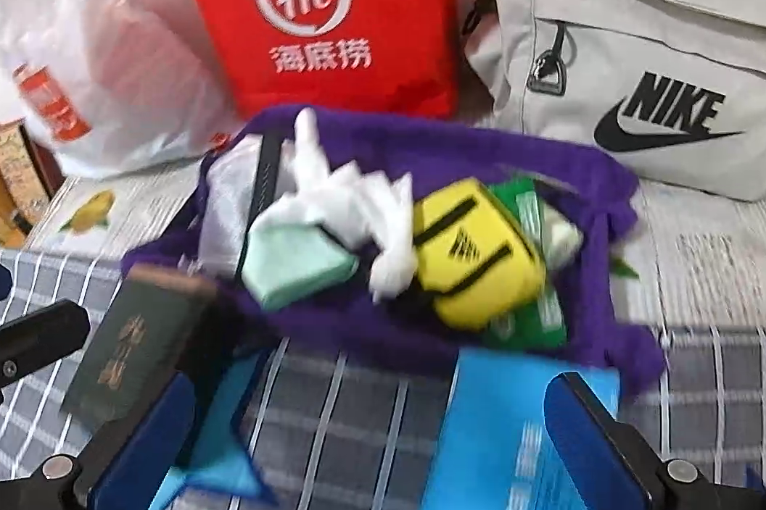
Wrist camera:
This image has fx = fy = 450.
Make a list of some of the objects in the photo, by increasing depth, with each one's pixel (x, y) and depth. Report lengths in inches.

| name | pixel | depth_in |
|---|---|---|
| dark green box | [160, 323] | 9.9 |
| green packet | [540, 324] | 10.1 |
| purple fabric basket | [344, 318] | 10.4 |
| yellow pouch | [476, 264] | 10.7 |
| mint green pouch | [283, 265] | 11.4 |
| white plush toy | [357, 208] | 12.3 |

